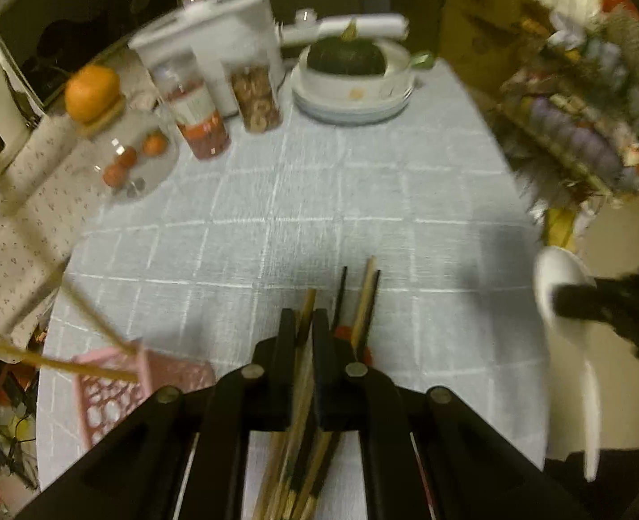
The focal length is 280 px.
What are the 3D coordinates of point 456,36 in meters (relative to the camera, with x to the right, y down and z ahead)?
(0.505, -0.775, 0.634)

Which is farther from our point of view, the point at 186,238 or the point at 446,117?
the point at 446,117

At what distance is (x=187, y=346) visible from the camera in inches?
8.89

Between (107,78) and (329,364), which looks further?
(107,78)

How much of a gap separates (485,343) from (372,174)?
209 mm

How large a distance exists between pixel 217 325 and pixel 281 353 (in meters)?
0.166

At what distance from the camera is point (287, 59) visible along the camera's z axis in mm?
426

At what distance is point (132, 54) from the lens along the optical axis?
34.0cm

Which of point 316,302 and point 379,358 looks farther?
point 316,302

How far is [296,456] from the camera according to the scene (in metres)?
0.176

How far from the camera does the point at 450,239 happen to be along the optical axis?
9.79 inches

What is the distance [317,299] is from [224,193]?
0.546 feet

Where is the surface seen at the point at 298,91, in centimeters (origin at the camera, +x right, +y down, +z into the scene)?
(-2.5, -22.2, 31.3)

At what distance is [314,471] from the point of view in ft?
0.549

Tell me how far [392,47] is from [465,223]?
0.875 feet

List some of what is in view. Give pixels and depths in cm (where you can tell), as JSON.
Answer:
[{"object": "pink perforated basket", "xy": [136, 388]}, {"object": "grey checked tablecloth", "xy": [315, 200], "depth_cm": 28.3}]

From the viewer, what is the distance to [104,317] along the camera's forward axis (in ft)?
0.798

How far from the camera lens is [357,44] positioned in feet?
0.830
